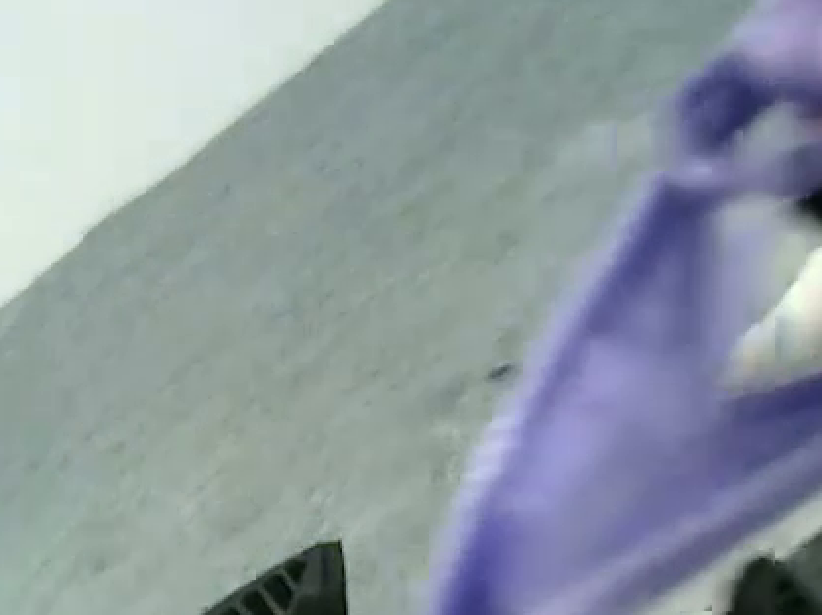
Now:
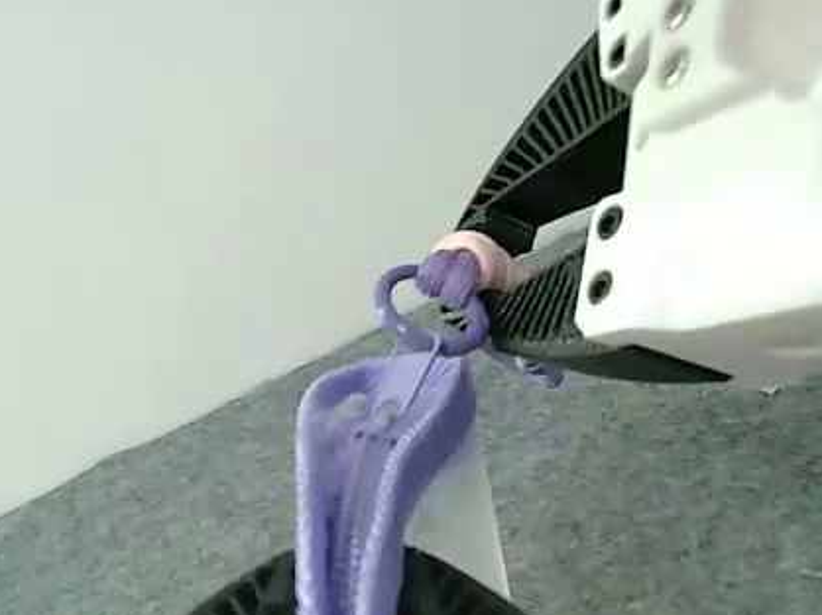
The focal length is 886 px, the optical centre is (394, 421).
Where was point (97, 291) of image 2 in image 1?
[28, 25]
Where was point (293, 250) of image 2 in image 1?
out of view
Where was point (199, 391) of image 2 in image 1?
[181, 129]
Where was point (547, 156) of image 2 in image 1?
moved
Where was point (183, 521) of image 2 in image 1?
[196, 285]
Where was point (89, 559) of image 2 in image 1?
[106, 340]
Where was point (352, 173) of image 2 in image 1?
out of view
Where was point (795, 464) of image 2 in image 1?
out of view
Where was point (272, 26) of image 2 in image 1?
out of view
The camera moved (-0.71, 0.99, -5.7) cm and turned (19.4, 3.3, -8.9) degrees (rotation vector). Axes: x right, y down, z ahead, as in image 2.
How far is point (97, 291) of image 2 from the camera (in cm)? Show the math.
In image 1: (28, 25)
Lens distortion: small
Corrected for the turn = (28, 25) rotated by (-19.4, -3.3, 8.9) degrees = (44, 292)
Parallax in x = 44 - 97 = -53 px
Pixels from centre = 44 - 394 = -350 px
Depth = (focal length * move right - pixels from centre * move ahead) / parallax = (886 * (-0.71) - (-350) * (-5.7)) / (-53) = (-629.06 - 1995) / (-53) = -2624.06 / (-53) = 49.5 cm
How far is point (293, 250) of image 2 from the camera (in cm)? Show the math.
In image 1: out of view, so can't triangulate
Depth ≈ 52.5 cm
